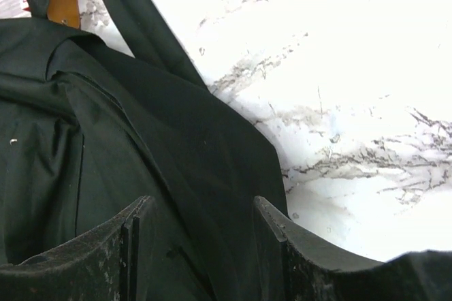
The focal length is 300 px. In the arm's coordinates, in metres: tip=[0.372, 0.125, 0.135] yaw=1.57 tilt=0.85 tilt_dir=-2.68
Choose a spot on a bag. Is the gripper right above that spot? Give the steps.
Bag: at (81, 97)
Spot straight below the gripper: (259, 175)
Offset right in the picture ≈ -0.120 m
Offset up in the picture ≈ 0.061 m
Picture right, in the arm's axes = (cos(yaw), sin(yaw)) = (cos(1.57), sin(1.57)) = (0.001, 1.000)
Picture up, in the arm's axes = (-sin(yaw), cos(yaw)) = (-1.000, 0.001)
Move = offset right · picture right + offset up · picture up = -0.120 · (0.001, 1.000) + 0.061 · (-1.000, 0.001) = (-0.061, -0.120) m
Goal = tip + move = (0.372, 0.125) + (-0.061, -0.120) = (0.311, 0.005) m
Distance to move = √((-0.061)² + (-0.120)²) = 0.135 m
Lined up (within 0.02 m)? 0.135 ≥ 0.02, so no
